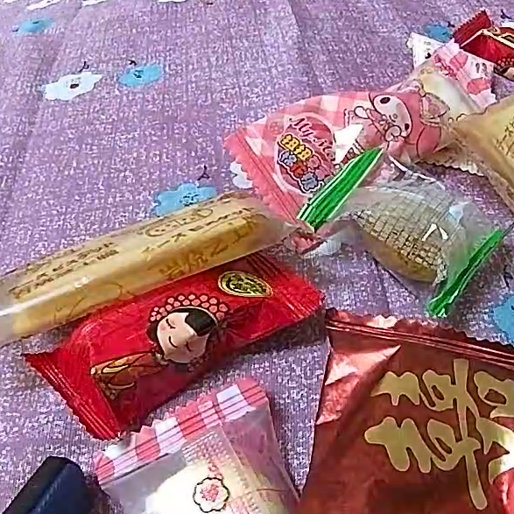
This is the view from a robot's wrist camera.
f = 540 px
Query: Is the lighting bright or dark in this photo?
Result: Fairly bright
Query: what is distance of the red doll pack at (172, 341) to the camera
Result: Approx. 12 cm
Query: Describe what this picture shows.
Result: Several individually wrapped snacks and sweets lie scattered on a patterned cloth.
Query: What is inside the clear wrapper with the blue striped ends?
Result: The stripes on that clear wrapper's ends are green, not blue, and it holds a yellowish-brown treat with a grid-like surface.
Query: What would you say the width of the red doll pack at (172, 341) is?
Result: Approx. 2 cm
